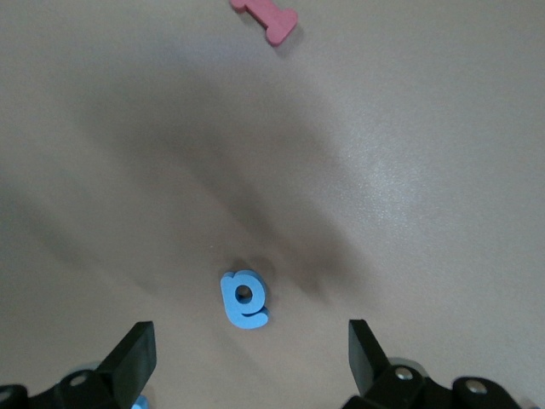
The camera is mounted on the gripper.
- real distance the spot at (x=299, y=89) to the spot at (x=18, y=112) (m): 0.152
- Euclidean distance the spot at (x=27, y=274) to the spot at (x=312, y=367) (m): 0.179
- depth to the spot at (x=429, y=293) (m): 0.183
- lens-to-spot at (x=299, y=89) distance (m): 0.167
